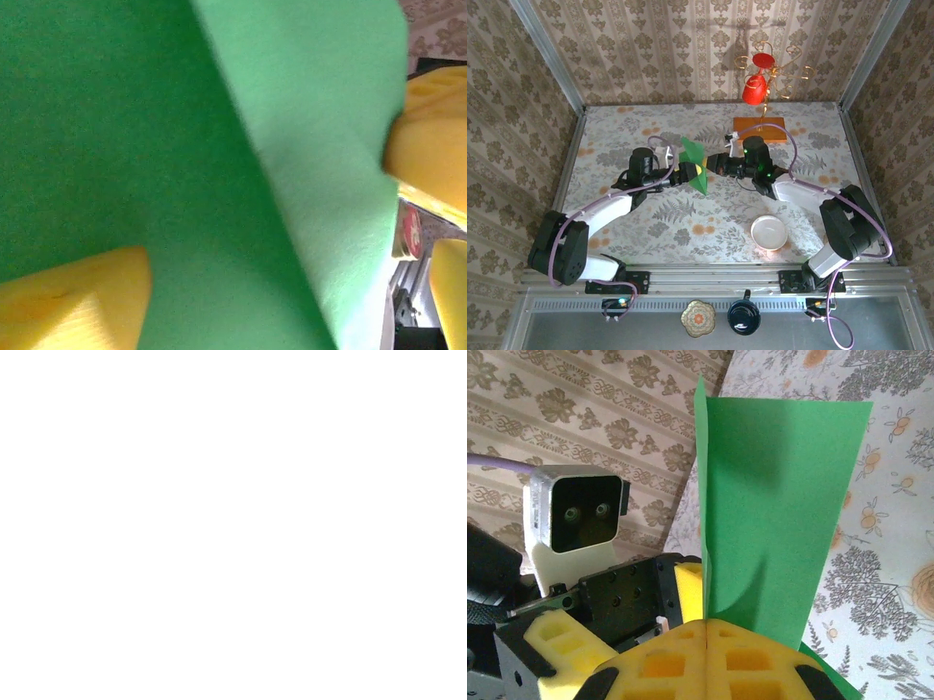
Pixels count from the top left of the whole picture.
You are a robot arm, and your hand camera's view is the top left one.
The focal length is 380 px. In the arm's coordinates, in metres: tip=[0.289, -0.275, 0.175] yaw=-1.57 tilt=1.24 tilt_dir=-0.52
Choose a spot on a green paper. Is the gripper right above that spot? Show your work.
Green paper: at (116, 86)
Spot straight below the gripper: (289, 261)
Error right in the image ~ -0.046 m
Error up in the image ~ 0.035 m
Image right, in the arm's axes = (cos(yaw), sin(yaw)) = (cos(-1.57), sin(-1.57)) = (0.001, -1.000)
Image up, in the arm's axes = (-sin(yaw), cos(yaw)) = (1.000, 0.001)
Move = error right * image right + error up * image up = -0.046 * (0.001, -1.000) + 0.035 * (1.000, 0.001) = (0.035, 0.046) m
Goal = tip + move = (0.289, -0.275) + (0.035, 0.046) = (0.324, -0.229) m
Distance to move = sqrt(0.035**2 + 0.046**2) = 0.058 m
Lined up (within 0.02 m)? 0.058 >= 0.02, so no
